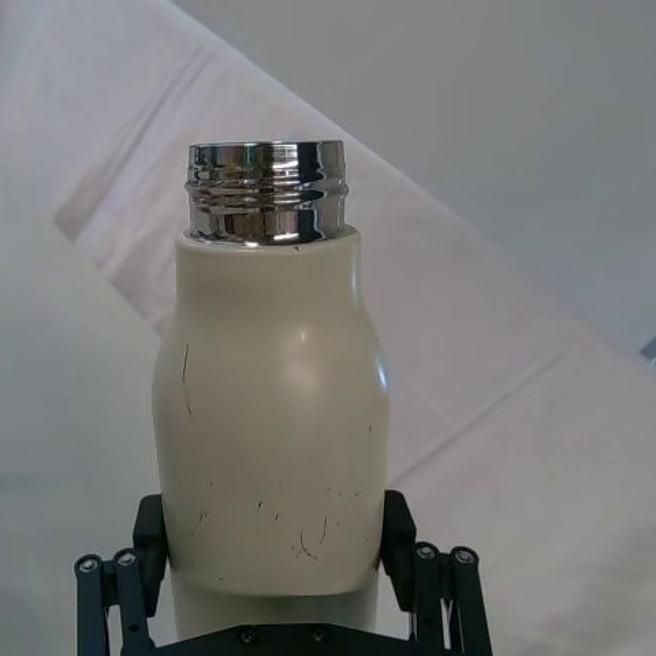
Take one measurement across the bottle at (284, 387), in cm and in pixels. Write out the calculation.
Real span ~ 6.2 cm
Edge pixels: (154, 391), (388, 385)
Apparent span = sqrt((388 - 154)**2 + (391 - 385)**2) = 234 px
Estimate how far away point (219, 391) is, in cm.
13.2
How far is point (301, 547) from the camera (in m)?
0.142
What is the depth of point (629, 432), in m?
0.488
